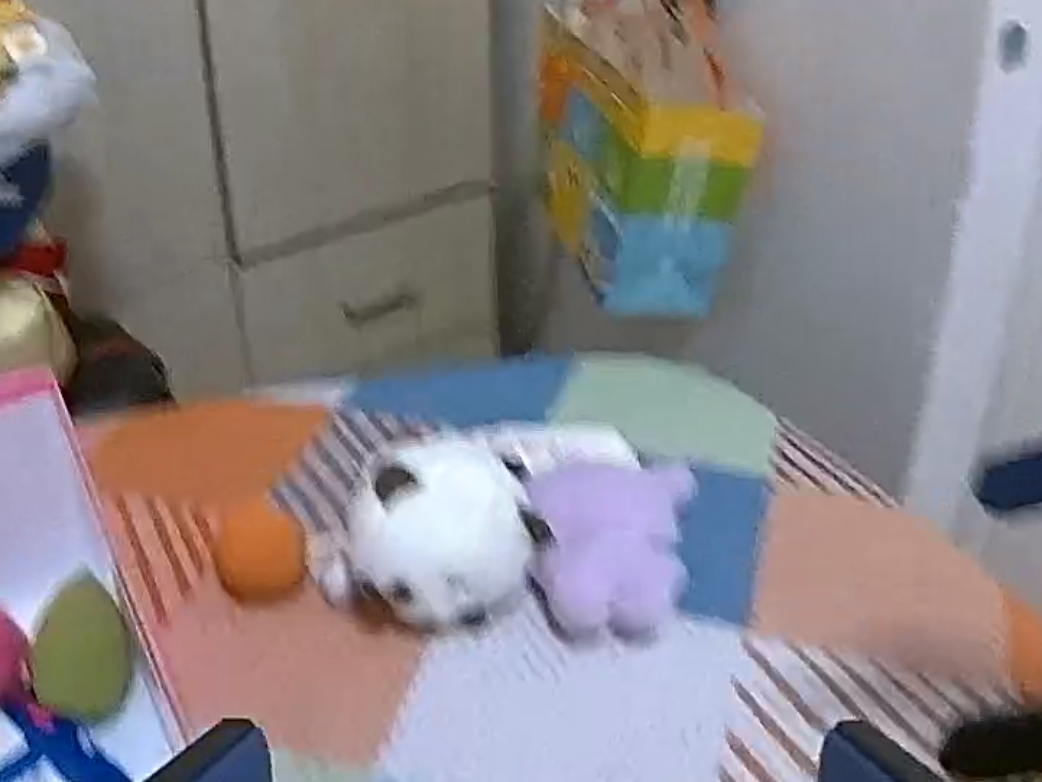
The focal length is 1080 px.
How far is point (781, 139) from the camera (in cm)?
86.6
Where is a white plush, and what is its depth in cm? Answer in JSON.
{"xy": [435, 535], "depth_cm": 40.5}
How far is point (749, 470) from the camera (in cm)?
55.1
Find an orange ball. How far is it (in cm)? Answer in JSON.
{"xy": [259, 548], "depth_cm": 44.6}
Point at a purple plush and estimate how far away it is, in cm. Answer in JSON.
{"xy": [616, 539], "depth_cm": 44.4}
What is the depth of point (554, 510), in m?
0.456
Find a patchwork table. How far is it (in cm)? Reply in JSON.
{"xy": [564, 720], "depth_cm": 40.4}
